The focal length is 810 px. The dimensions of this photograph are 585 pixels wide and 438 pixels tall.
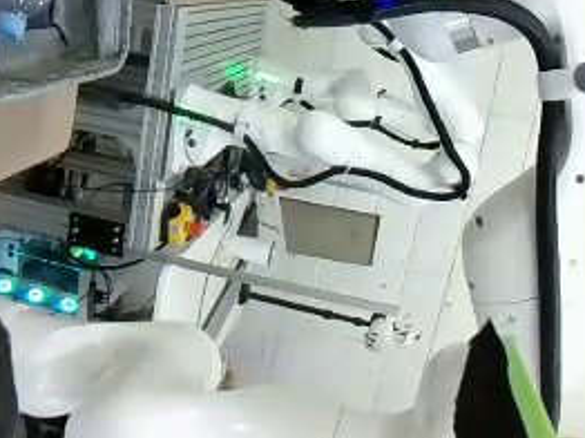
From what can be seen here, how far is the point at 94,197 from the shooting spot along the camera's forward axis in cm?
202.7

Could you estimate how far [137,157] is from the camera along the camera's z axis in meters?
1.960

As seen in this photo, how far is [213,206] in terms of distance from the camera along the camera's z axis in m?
2.422

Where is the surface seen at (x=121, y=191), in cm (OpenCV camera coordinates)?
(-42.6, -6.8, 200.1)

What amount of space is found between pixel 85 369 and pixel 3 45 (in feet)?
1.078

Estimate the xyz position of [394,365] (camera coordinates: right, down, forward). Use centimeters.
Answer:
(46.7, 66.1, 362.0)

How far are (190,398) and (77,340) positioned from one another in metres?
0.145

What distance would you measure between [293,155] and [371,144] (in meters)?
0.187

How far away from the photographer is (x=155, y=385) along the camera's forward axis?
0.736 metres

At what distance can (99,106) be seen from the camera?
6.360 ft

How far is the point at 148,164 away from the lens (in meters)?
1.964

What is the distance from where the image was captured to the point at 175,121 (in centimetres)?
196.3

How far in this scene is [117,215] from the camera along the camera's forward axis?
2018mm

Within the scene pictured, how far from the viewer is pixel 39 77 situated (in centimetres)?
64.9

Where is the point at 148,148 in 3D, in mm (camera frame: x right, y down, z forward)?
(-349, -170, 1947)
